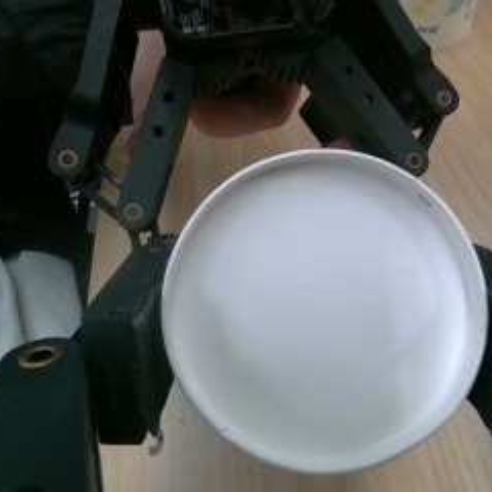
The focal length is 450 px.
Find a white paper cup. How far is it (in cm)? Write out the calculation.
Pixel: (324, 296)
Endpoints: (211, 197), (438, 425)
Size in pixels = √((438 - 211)² + (425 - 197)²) = 322 px
Physical size ≈ 5.4 cm
Depth = focal length · physical size / size in pixels = 450 · 5.4 / 322 = 7.5 cm
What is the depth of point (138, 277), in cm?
7.9
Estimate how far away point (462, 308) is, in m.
0.076
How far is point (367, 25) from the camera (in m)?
0.146
